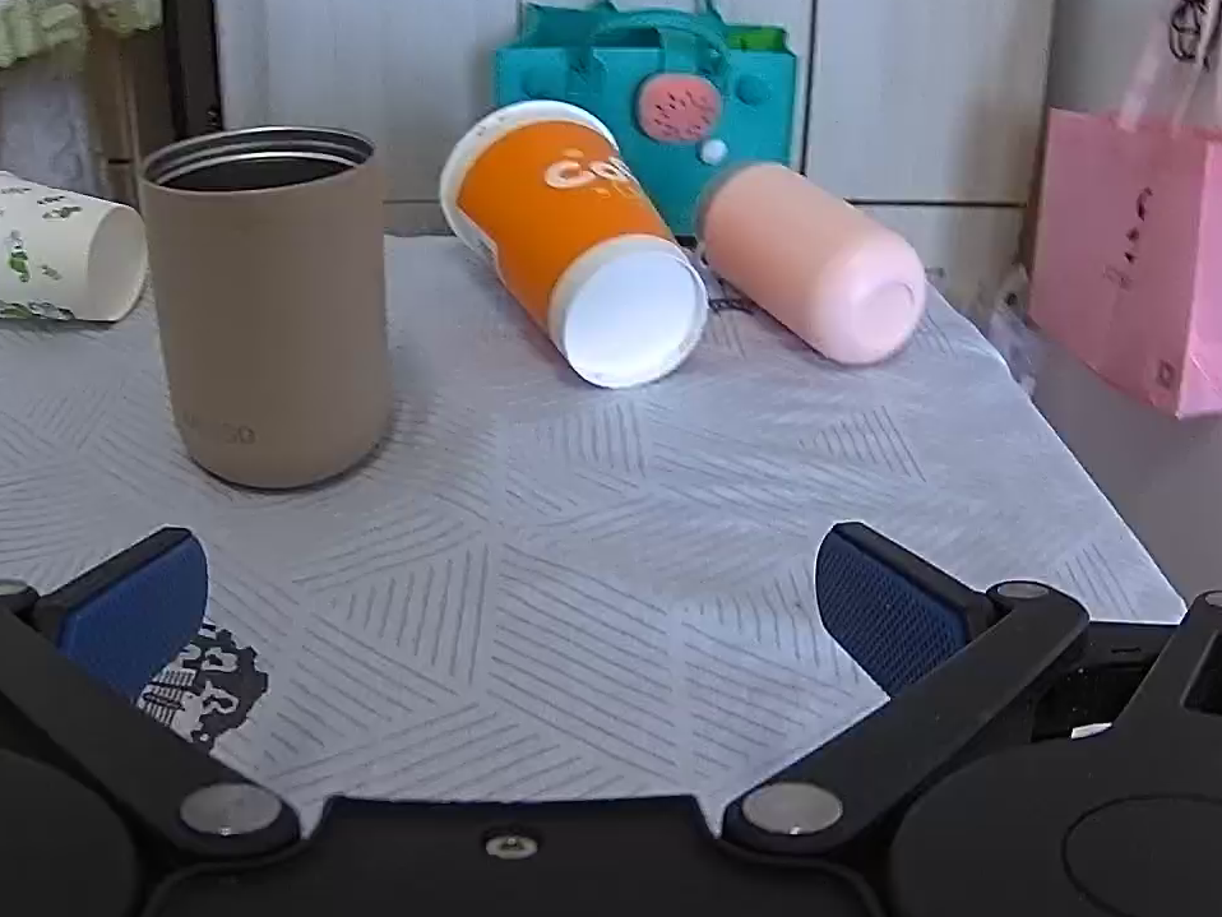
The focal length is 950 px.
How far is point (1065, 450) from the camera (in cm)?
32.1
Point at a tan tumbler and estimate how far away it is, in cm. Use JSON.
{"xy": [265, 222], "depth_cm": 25.6}
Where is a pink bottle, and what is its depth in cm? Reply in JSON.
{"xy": [790, 245], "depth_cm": 38.6}
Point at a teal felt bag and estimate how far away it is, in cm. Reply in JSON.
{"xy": [690, 96], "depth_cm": 86.5}
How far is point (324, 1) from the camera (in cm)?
103.9
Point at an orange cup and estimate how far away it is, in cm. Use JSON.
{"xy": [542, 194], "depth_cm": 38.5}
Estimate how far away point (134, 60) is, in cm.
118.8
